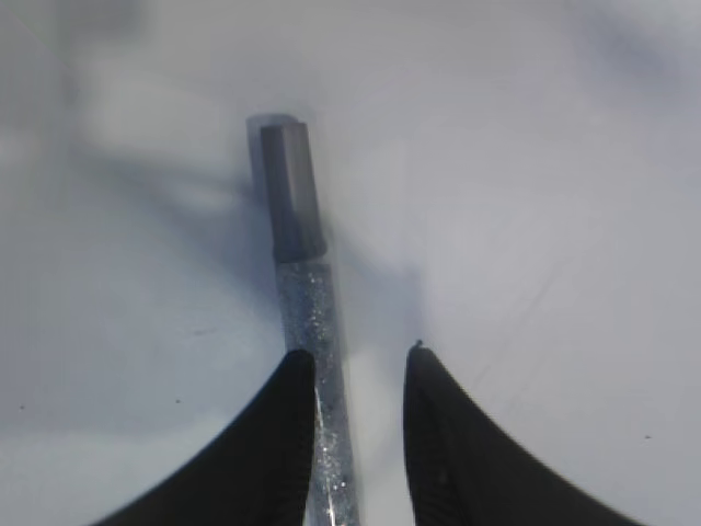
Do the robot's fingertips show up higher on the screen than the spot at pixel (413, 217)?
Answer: No.
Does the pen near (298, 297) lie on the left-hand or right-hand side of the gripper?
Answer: Left, no doubt.
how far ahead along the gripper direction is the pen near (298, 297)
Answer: I'd say 0.9 in.
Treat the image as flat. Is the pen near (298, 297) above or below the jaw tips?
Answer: The pen near (298, 297) appears above the jaw tips in the image.
